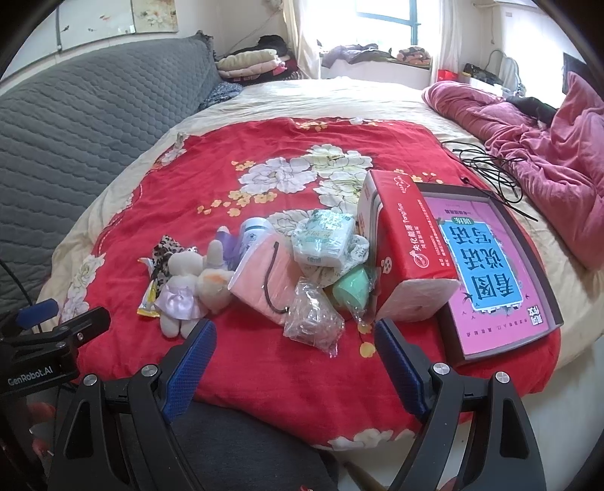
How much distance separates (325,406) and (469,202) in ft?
1.424

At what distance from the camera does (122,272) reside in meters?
0.318

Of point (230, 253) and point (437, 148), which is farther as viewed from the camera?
point (437, 148)

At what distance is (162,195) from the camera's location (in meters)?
0.453

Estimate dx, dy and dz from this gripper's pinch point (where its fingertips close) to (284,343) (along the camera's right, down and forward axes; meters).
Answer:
(-0.015, 0.050, 0.098)

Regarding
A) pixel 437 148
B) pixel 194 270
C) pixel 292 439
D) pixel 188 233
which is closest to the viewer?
pixel 292 439

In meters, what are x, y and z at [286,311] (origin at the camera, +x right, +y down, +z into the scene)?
(-0.011, 0.056, 0.242)

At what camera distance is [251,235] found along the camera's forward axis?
29.0cm

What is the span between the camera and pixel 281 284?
24.8 centimetres

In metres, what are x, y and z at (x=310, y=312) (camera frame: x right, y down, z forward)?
(0.012, 0.050, 0.209)

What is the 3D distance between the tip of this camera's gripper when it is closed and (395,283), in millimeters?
109

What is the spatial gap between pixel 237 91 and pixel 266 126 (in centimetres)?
102.2

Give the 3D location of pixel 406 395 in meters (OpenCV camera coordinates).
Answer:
(0.043, 0.054, 0.073)

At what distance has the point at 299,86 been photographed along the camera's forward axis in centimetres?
120.6

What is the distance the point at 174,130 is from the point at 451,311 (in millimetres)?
1113

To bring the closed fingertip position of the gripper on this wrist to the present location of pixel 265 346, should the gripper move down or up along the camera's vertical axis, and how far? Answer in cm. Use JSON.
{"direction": "down", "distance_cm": 5.3}

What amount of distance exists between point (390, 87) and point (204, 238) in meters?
1.620

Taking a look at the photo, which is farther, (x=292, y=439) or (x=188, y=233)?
(x=188, y=233)

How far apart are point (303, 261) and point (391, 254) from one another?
0.089 m

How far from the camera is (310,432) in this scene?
18.0cm

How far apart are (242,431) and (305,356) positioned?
0.099 metres

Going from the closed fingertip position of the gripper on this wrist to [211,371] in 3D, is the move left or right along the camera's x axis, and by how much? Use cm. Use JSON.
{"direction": "left", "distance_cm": 8.8}

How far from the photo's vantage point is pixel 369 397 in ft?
0.624

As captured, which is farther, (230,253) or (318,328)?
(230,253)

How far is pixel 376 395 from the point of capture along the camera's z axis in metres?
0.190

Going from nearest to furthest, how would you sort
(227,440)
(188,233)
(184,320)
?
(227,440) < (184,320) < (188,233)

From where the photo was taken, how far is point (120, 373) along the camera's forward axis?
20.7 centimetres
